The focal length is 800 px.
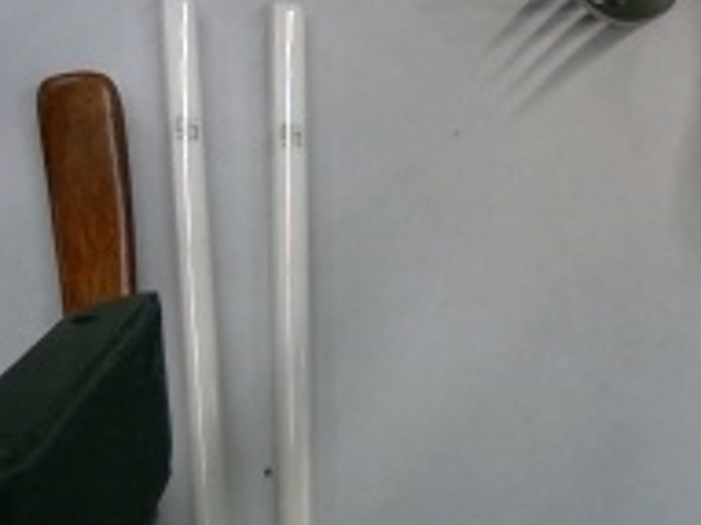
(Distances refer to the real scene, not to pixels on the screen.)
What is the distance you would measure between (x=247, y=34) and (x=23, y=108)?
4.9 centimetres

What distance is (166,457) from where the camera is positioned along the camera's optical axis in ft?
0.32

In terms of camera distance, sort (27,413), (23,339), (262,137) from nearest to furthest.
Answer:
(27,413) < (23,339) < (262,137)

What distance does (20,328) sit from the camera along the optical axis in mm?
151

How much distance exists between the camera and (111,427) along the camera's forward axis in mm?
83

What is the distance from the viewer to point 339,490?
0.512 ft

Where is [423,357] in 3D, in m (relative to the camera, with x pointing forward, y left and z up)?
(0.167, -0.016, -0.020)

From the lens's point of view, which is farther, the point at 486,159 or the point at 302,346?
the point at 486,159

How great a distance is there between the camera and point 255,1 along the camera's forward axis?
180 millimetres

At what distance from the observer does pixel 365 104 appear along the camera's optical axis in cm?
18.0

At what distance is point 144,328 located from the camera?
0.09 meters

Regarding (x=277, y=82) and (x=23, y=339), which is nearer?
(x=23, y=339)

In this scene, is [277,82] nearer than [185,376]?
No

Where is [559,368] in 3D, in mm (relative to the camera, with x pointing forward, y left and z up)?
(174, -46, -24)

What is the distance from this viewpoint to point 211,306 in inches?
6.25

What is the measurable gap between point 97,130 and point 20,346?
0.143 feet

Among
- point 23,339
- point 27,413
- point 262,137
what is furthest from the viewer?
point 262,137

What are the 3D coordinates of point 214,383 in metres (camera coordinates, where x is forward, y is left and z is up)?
(0.155, 0.026, -0.024)

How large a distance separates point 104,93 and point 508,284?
3.67 inches

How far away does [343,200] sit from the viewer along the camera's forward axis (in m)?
0.17

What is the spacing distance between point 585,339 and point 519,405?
2.3 centimetres

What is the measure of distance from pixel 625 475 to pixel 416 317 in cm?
5.8
